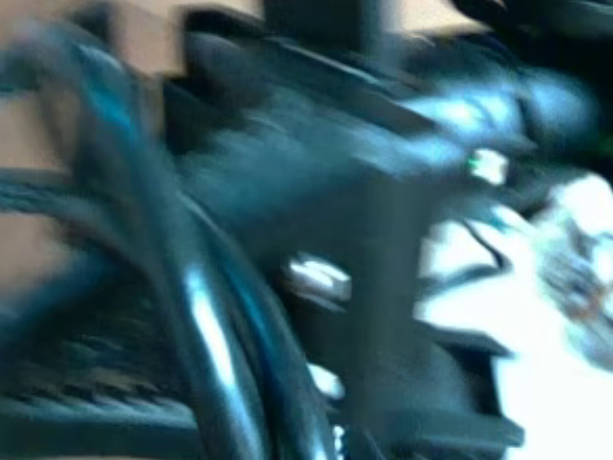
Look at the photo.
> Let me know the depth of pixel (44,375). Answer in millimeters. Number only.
99
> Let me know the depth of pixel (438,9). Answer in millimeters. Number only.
760
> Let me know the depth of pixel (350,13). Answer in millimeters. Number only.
143
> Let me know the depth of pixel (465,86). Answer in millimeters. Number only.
172
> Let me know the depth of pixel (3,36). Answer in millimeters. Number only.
652
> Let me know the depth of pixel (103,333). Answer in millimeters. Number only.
100
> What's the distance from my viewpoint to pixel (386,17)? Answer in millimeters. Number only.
141
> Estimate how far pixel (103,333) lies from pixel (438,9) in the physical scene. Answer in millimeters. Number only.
732
